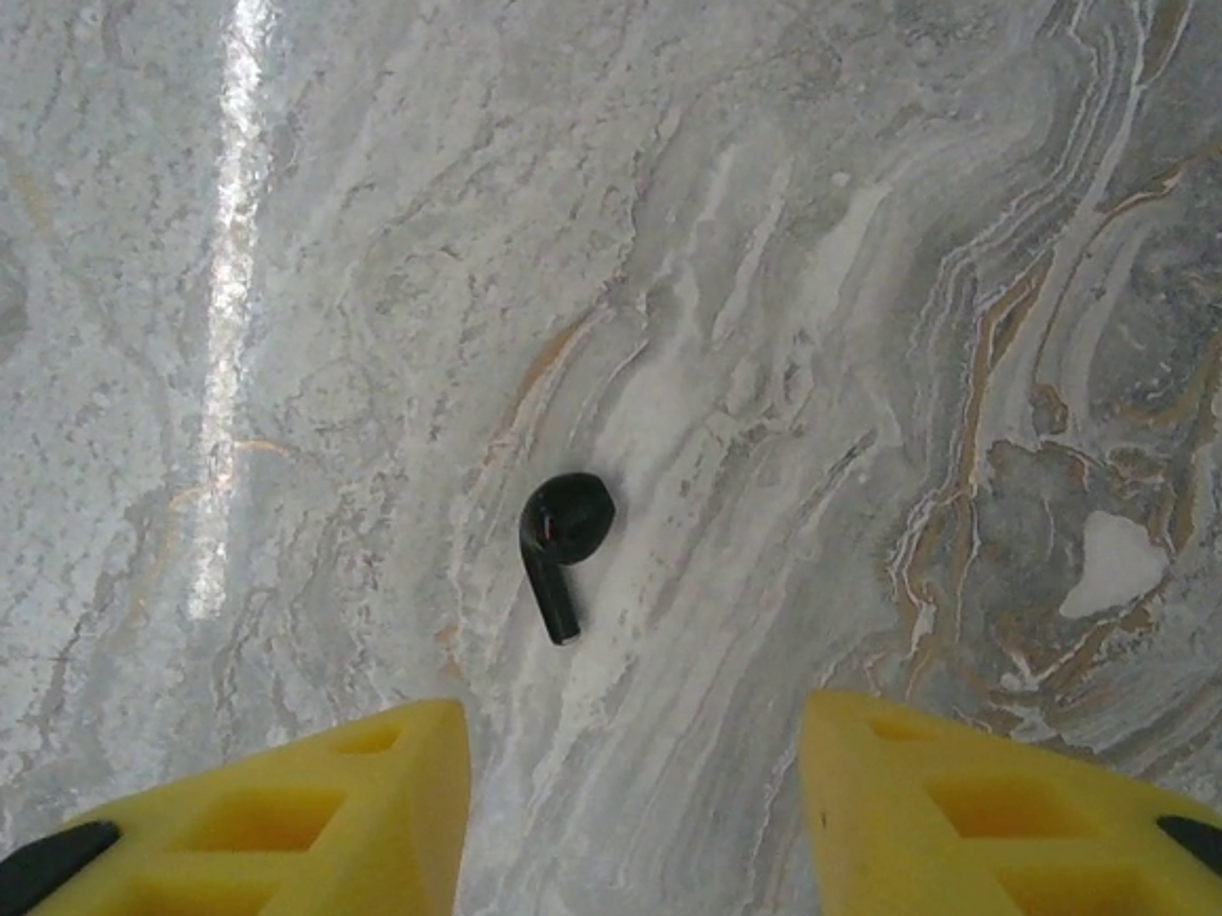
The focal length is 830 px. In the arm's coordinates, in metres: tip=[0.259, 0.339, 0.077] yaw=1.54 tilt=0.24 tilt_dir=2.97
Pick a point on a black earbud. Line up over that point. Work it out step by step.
Black earbud: pixel (570, 509)
Spot straight below the gripper: (618, 540)
Gap right in the image ≈ -0.008 m
Gap up in the image ≈ 0.009 m
Image right, in the arm's axes = (cos(yaw), sin(yaw)) = (cos(1.54), sin(1.54)) = (0.031, 1.000)
Image up, in the arm's axes = (-sin(yaw), cos(yaw)) = (-1.000, 0.031)
Move = gap right × image right + gap up × image up = -0.008 × (0.031, 1.000) + 0.009 × (-1.000, 0.031) = (-0.009, -0.008) m
Target = tip + move = (0.259, 0.339) + (-0.009, -0.008) = (0.250, 0.331) m
Length of the move = √((-0.009)² + (-0.008)²) = 0.012 m
Lined up already (within 0.02 m)? 0.012 < 0.02, so yes
